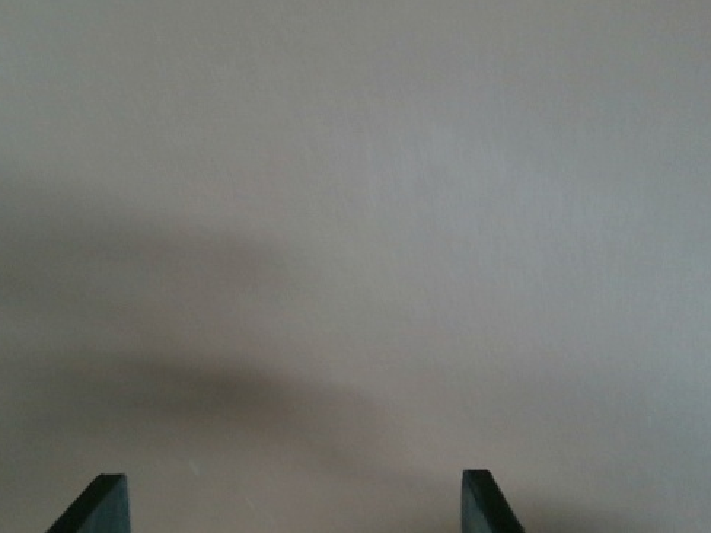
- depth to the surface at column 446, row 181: 24.9 centimeters
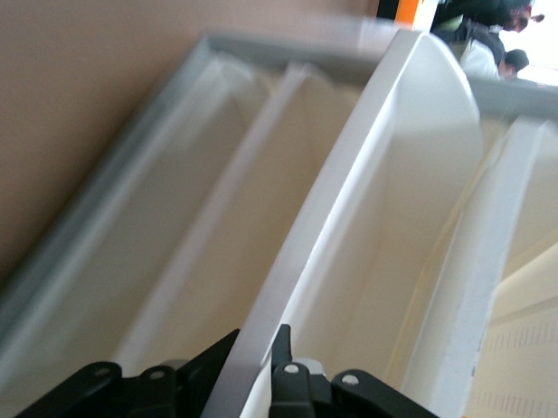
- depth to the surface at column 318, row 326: 27.1 centimeters
